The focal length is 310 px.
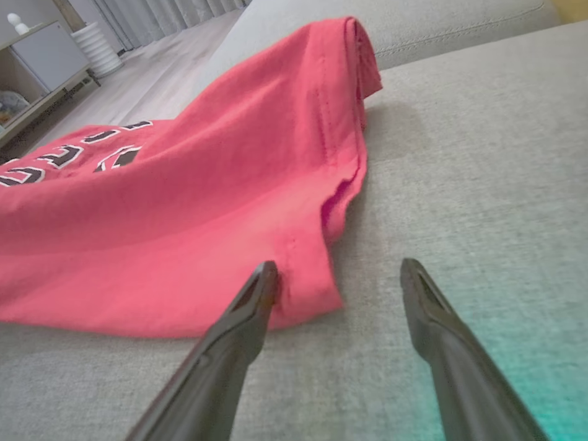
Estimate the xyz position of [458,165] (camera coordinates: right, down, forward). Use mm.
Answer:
(82, -28, 145)

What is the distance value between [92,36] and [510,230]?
337.2cm

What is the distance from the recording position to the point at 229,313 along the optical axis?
8.7 cm

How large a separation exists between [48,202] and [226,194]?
0.09 meters

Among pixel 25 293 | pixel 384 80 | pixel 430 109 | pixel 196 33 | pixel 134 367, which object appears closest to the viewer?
pixel 134 367

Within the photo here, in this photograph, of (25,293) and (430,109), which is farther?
(430,109)

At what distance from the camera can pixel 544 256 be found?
101mm

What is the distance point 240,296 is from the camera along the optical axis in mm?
93

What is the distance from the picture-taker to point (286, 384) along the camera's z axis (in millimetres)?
102

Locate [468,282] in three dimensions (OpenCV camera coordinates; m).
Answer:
(0.064, 0.022, 0.103)

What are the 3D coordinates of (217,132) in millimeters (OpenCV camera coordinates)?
(-38, -44, 163)

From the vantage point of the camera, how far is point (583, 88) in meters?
0.16

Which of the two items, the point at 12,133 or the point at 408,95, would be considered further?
the point at 12,133

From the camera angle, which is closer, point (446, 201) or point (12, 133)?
point (446, 201)

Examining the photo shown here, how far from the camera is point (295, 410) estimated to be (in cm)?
9.6

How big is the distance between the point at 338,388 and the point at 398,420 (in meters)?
0.02

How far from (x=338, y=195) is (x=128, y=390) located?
11.8 centimetres

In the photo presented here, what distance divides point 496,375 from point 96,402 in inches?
5.73

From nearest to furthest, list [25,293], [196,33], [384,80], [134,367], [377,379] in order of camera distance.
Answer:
[377,379] < [134,367] < [25,293] < [384,80] < [196,33]

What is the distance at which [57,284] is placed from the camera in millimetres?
156

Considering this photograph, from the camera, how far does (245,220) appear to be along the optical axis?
152mm

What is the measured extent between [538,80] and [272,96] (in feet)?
0.54

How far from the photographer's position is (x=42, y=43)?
7.236ft
